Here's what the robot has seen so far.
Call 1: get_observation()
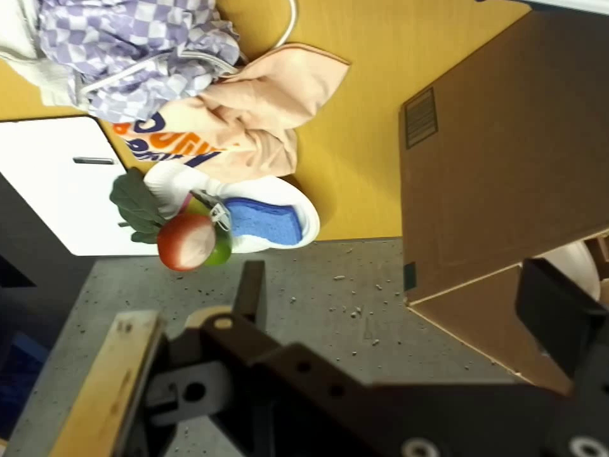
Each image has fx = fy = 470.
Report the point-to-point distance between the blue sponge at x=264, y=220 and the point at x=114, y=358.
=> 22 inches
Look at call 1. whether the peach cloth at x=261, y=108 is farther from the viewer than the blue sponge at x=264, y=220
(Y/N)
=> N
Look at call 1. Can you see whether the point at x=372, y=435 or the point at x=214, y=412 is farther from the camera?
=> the point at x=214, y=412
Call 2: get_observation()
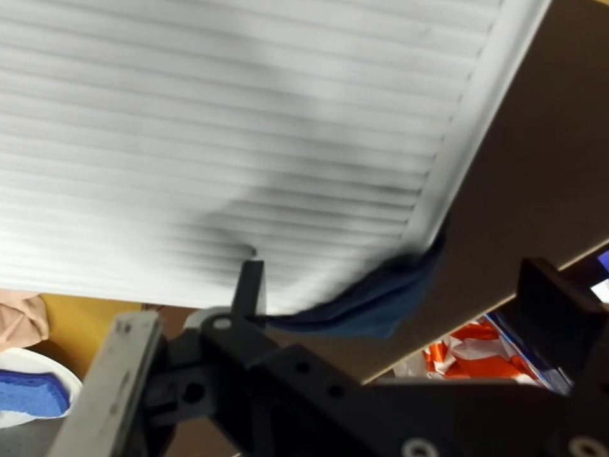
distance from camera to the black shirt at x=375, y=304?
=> 7 inches
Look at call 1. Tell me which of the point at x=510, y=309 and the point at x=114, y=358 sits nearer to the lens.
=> the point at x=114, y=358
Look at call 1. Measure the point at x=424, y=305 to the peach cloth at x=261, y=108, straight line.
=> 11 inches
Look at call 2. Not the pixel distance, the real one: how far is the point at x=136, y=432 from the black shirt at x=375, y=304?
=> 4 inches
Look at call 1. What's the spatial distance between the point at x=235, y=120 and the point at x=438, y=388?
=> 18 inches
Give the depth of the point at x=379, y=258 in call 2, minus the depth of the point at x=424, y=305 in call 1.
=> -9 inches
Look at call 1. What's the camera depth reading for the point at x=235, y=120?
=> 20 inches
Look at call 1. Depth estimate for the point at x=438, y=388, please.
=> 4 inches
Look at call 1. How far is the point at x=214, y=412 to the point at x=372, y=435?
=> 2 inches
